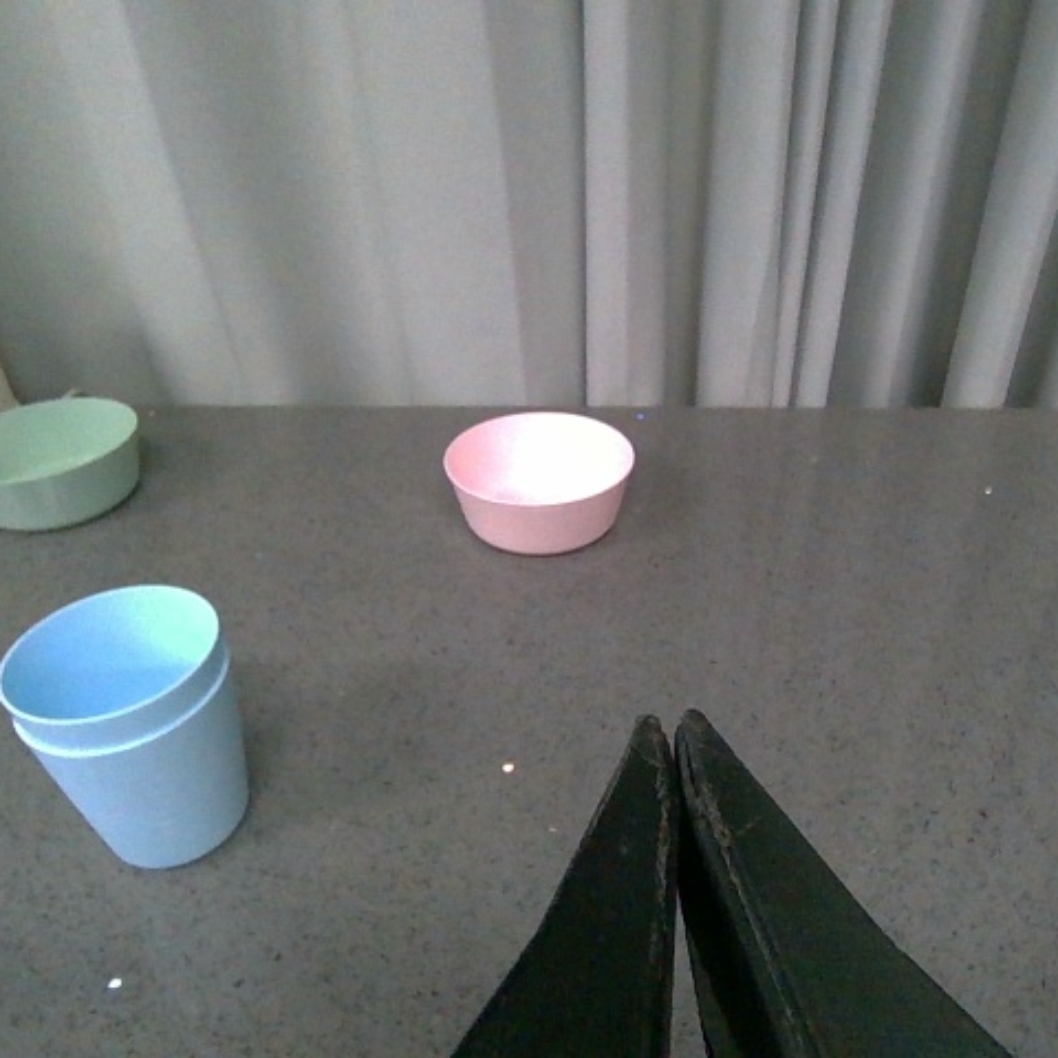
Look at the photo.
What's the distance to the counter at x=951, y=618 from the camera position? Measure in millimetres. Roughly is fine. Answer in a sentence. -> It's roughly 493 mm from the lens.
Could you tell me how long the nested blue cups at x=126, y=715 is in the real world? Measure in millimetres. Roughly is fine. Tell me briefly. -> Maybe 113 mm.
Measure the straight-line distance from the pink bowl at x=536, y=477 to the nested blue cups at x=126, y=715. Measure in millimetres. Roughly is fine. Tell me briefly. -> Close to 349 mm.
